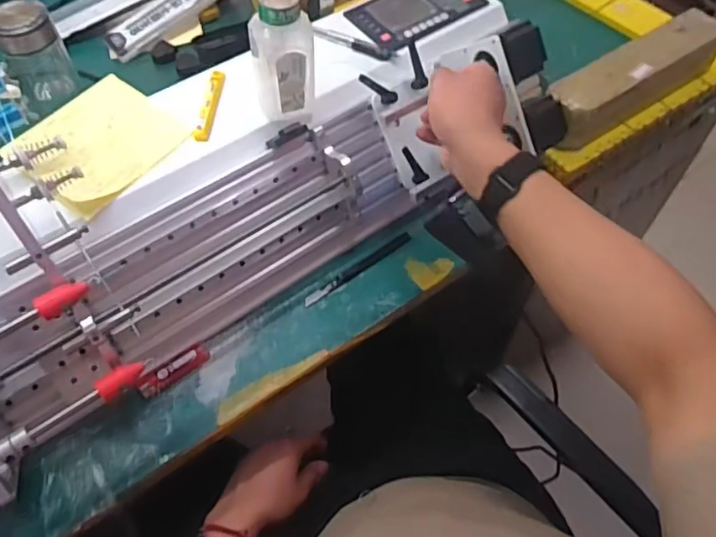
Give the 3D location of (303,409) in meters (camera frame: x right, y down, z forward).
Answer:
(-0.078, 0.202, 0.838)

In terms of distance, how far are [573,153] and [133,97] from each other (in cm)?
50.8

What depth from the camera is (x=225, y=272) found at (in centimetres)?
61.2

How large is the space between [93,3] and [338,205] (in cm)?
62.5

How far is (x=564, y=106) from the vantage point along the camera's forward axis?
64.8cm

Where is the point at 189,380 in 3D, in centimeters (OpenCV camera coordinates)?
(-17.9, 11.9, 62.1)

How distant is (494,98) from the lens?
533 mm

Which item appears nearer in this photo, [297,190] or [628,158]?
[297,190]

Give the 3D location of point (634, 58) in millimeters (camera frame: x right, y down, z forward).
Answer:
(332, -253, 706)

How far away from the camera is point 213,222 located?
601 mm

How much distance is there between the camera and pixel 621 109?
0.689 meters

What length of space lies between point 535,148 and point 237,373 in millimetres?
408

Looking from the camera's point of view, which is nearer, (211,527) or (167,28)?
(211,527)

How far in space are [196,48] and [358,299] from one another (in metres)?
0.509

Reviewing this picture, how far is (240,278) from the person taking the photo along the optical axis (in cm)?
62.4

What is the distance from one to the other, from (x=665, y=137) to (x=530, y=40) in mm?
281

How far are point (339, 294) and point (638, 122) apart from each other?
0.424 metres

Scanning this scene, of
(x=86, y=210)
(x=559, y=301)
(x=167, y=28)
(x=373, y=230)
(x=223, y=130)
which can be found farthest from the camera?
(x=167, y=28)

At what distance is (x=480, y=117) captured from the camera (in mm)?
507

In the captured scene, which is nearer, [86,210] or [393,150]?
[86,210]

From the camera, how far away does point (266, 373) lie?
629 millimetres

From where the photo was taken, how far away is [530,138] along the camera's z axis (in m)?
0.631

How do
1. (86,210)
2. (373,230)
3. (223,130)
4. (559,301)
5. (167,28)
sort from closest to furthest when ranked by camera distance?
(559,301), (86,210), (223,130), (373,230), (167,28)
